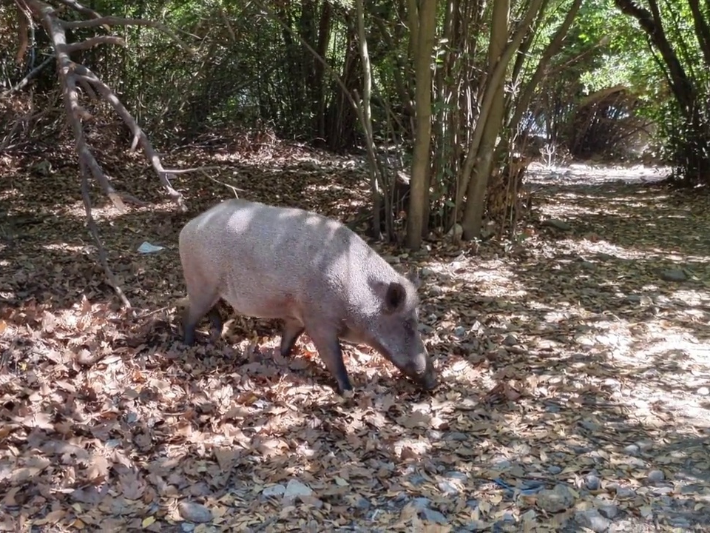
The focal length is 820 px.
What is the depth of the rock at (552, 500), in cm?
442.6
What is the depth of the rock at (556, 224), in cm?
1060.9
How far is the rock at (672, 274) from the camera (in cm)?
844.5
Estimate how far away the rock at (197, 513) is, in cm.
428.5
